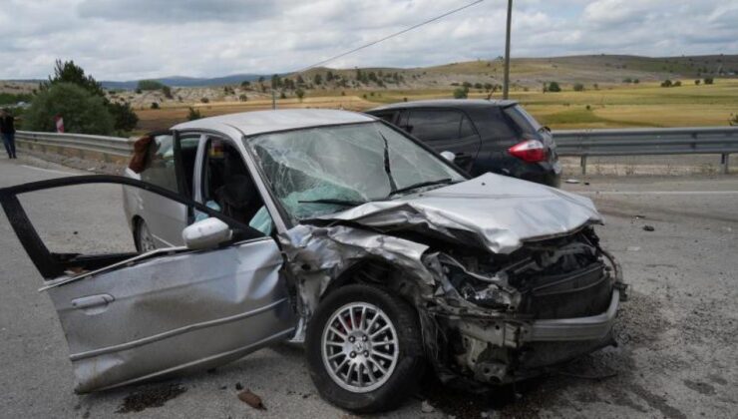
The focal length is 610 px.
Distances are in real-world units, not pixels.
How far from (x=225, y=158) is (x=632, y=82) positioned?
6681 cm

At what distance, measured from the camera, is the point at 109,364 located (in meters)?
3.42

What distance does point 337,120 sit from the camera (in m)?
4.71

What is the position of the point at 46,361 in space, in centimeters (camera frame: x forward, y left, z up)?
(418, 220, -104)

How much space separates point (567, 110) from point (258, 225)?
2435 cm

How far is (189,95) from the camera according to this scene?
4822 cm

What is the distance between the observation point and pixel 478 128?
298 inches

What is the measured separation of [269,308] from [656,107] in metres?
26.2

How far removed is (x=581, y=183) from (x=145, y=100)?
4587 centimetres

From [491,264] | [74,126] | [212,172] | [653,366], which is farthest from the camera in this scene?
[74,126]

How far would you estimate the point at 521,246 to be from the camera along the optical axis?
296 centimetres

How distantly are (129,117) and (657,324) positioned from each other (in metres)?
44.2

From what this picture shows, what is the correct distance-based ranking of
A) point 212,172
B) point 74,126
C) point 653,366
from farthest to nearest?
point 74,126 → point 212,172 → point 653,366

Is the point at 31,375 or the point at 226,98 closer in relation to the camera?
the point at 31,375

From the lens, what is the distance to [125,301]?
3.36m

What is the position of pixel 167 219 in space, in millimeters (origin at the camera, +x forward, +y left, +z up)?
(4832, 1591, -82)

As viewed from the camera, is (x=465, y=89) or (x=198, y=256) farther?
(x=465, y=89)

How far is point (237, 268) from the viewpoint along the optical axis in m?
3.45

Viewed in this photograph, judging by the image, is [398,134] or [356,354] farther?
[398,134]

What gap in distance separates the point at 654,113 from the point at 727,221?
1679 cm

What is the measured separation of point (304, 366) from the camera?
3855 mm

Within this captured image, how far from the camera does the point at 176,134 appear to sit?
5.03 meters

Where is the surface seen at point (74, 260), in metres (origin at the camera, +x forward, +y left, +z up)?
(3.59, 1.72, -0.30)
